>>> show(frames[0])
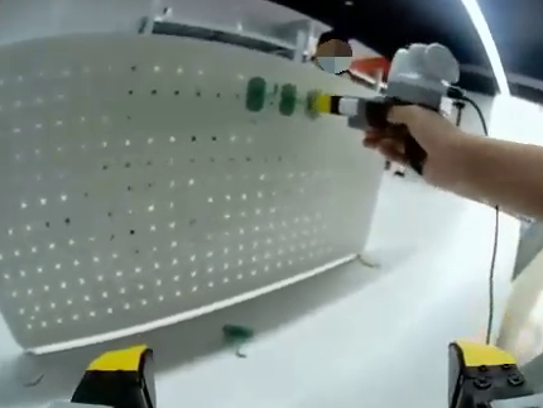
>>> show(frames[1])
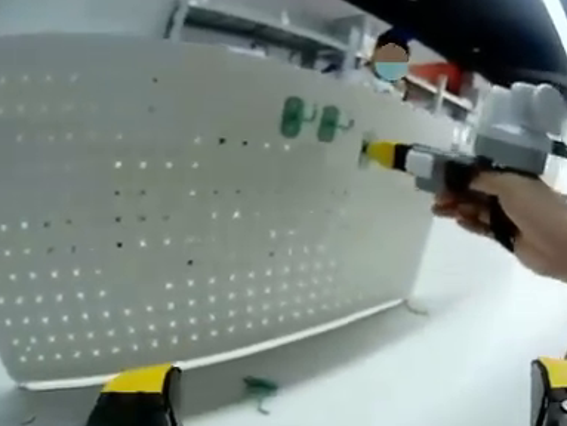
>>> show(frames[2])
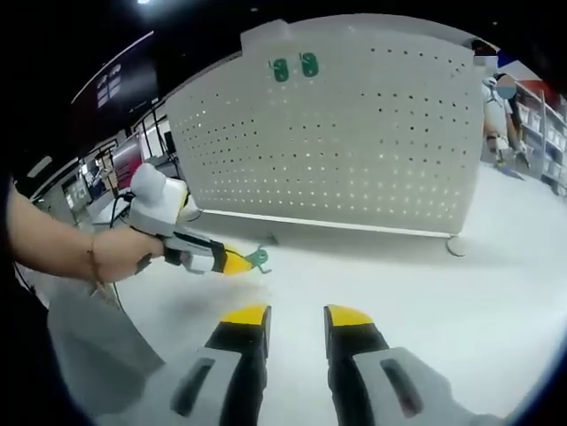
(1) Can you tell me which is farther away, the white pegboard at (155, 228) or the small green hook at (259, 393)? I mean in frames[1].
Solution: the small green hook
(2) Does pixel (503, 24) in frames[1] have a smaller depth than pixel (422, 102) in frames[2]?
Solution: no
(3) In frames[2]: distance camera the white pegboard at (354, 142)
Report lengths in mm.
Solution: 278 millimeters
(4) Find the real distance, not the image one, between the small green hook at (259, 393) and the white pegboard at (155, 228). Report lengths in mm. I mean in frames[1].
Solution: 228 millimeters
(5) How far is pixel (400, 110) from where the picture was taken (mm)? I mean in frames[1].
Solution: 415 millimeters
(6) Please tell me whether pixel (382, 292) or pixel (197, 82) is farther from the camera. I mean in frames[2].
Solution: pixel (197, 82)
